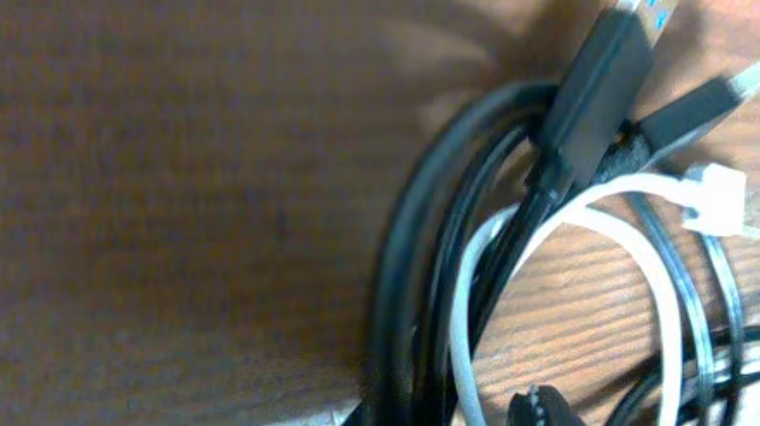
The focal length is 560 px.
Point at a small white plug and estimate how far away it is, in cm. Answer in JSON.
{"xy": [712, 183], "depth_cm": 13.6}
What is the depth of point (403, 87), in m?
0.09
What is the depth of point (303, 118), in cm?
8.6
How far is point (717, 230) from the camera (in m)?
0.14
